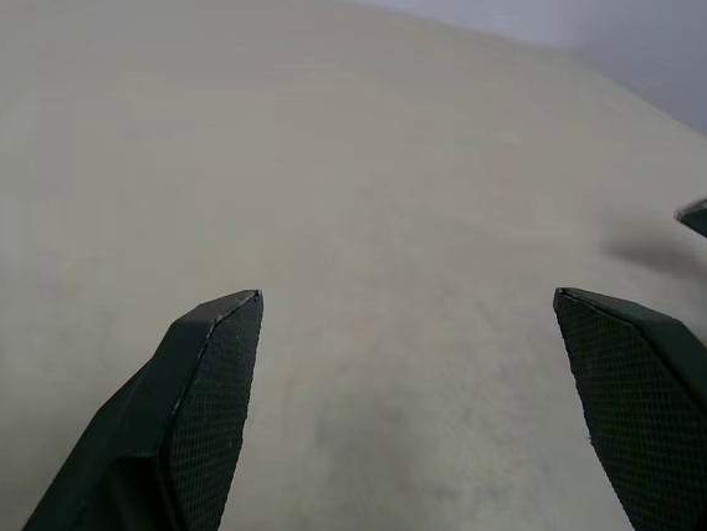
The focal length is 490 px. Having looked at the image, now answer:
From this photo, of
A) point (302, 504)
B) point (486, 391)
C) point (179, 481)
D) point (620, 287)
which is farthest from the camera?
point (620, 287)

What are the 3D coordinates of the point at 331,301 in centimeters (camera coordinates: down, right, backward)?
(1.5, -0.9, -20.6)

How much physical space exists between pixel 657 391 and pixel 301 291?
0.495 ft

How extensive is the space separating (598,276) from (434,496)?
18.3 centimetres

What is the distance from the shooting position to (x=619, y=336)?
79 millimetres

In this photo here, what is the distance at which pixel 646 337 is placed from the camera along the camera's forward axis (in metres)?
0.072

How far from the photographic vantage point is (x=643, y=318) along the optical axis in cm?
7.6

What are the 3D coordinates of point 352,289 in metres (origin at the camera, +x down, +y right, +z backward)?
(0.010, -0.001, -0.216)

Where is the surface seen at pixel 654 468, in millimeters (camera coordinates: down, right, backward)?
(29, 43, -70)

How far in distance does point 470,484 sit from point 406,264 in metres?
0.110

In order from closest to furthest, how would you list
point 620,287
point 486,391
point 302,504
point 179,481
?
point 179,481 < point 302,504 < point 486,391 < point 620,287

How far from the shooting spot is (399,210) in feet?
0.904

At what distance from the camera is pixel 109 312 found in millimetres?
167

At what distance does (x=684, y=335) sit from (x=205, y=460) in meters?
0.073

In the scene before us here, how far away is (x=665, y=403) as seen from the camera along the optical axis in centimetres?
6.8

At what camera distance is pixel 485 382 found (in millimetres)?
196

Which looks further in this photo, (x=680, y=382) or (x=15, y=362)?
(x=15, y=362)

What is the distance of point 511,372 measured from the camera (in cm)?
20.4

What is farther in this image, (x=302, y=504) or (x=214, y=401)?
(x=302, y=504)

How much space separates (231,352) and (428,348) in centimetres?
13.0

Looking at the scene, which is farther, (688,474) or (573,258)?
(573,258)

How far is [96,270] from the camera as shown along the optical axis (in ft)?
0.589

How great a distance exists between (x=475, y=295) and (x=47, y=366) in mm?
176
